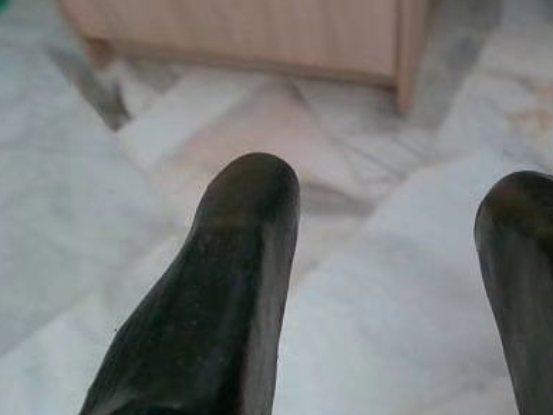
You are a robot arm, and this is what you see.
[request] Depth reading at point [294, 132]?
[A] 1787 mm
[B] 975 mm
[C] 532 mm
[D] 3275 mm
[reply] [B]
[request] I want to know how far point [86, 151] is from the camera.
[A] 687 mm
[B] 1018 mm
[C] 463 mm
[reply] [B]
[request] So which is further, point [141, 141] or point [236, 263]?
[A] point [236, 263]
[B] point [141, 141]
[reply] [B]
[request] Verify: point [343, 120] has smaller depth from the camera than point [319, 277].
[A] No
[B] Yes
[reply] [A]
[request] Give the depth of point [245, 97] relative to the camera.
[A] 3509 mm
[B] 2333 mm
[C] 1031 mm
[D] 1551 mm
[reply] [C]
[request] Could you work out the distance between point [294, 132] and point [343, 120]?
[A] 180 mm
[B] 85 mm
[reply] [B]
